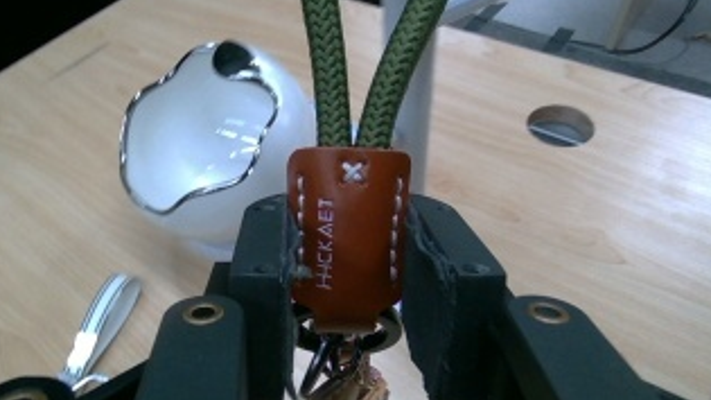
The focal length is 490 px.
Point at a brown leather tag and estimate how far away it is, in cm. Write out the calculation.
Location: (348, 181)
Opposite edges: (348, 148), (348, 333)
Size in pixels = 333 − 148 = 185 px
Actual size ≈ 3.5 cm
Depth = focal length × actual size / size in pixels = 490 × 3.5 / 185 = 9.3 cm
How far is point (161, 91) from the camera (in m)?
0.351
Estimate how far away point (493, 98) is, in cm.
42.0
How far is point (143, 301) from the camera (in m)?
0.341
